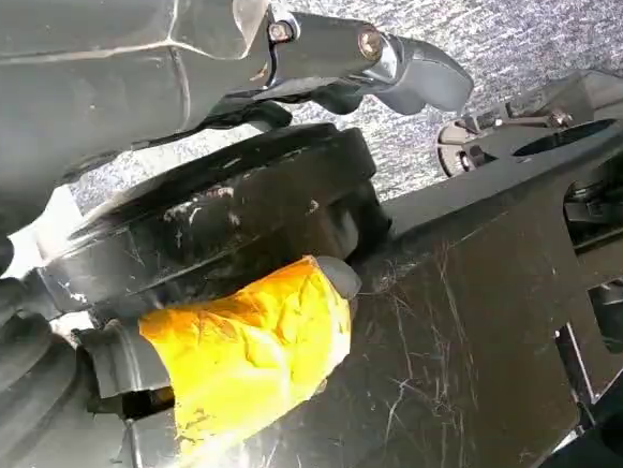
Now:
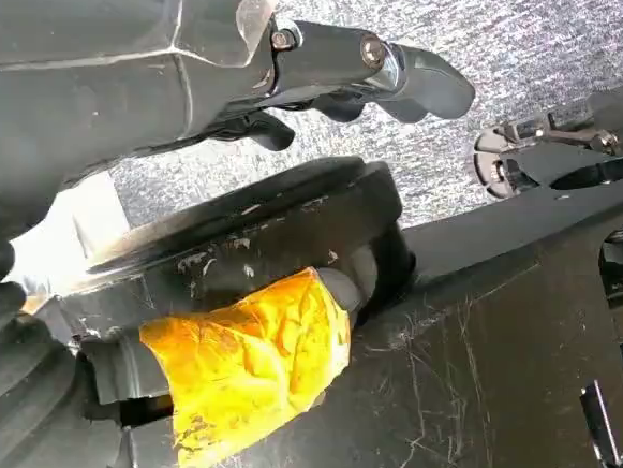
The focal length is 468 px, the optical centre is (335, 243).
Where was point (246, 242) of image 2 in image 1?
[229, 190]
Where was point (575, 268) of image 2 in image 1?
[541, 217]
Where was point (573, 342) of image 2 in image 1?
[544, 287]
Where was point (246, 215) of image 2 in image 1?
[227, 168]
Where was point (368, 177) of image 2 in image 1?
[342, 132]
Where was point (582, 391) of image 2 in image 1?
[556, 333]
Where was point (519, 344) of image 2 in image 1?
[495, 287]
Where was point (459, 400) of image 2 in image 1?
[443, 343]
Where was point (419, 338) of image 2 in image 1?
[401, 281]
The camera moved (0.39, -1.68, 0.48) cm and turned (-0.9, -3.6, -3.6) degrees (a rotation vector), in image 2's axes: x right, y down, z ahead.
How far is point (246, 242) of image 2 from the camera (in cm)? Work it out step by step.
Same point in image 1: (229, 190)
Lens distortion: small
Without the rotation = (229, 190) rotated by (0.9, 3.6, 3.6) degrees = (263, 178)
Disparity in y = 178 - 242 = -64 px
Pixels from centre = 178 - 243 = -65 px
Depth = (focal length * move down - pixels from centre * move ahead) / disparity = (468 * (-1.68) - (-65) * 0.48) / (-64) = (-786.24 - (-31.2)) / (-64) = -755.04 / (-64) = 11.8 cm
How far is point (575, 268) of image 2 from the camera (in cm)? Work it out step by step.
Same point in image 1: (541, 217)
Lens distortion: small
Without the rotation = (541, 217) rotated by (0.9, 3.6, 3.6) degrees = (579, 223)
Disparity in y = 223 - 268 = -45 px
Pixels from centre = 223 - 243 = -20 px
Depth = (focal length * move down - pixels from centre * move ahead) / disparity = (468 * (-1.68) - (-20) * 0.48) / (-45) = (-786.24 - (-9.6)) / (-45) = -776.64 / (-45) = 17.3 cm
